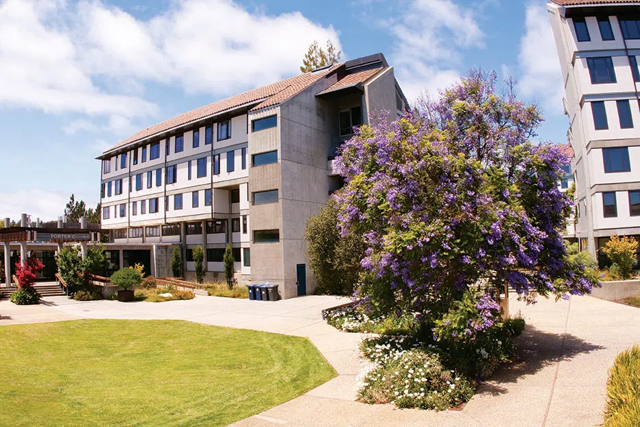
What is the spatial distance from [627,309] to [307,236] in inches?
568

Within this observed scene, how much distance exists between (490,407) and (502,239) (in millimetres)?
3746

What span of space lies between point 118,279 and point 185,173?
12.6m

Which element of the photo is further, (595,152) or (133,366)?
(595,152)

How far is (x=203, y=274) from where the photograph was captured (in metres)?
35.9

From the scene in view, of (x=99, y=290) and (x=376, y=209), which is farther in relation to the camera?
(x=99, y=290)

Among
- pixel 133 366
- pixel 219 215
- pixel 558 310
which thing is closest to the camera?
pixel 133 366

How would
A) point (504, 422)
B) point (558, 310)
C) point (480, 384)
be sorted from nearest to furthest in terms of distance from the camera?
point (504, 422) → point (480, 384) → point (558, 310)

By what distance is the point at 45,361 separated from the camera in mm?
12891

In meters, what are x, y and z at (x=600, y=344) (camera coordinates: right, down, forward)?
(8.01, 3.73, 12.00)

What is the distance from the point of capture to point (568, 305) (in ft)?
63.2

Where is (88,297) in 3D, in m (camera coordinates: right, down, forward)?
(-15.54, 5.65, 28.27)

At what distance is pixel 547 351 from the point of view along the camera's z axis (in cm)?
1181

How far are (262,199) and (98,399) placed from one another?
19428 millimetres

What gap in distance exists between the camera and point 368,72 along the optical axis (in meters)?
32.1

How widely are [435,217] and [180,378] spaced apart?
7.64 metres

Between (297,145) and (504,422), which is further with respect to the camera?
(297,145)

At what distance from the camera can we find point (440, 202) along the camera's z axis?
9.86m

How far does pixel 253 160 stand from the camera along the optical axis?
94.6 feet

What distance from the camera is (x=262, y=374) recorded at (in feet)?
36.6

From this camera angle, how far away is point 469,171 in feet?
33.2

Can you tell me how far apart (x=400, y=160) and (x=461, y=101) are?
2909 mm

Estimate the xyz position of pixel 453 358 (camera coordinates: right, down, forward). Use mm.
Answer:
(3093, 3356, 9773)
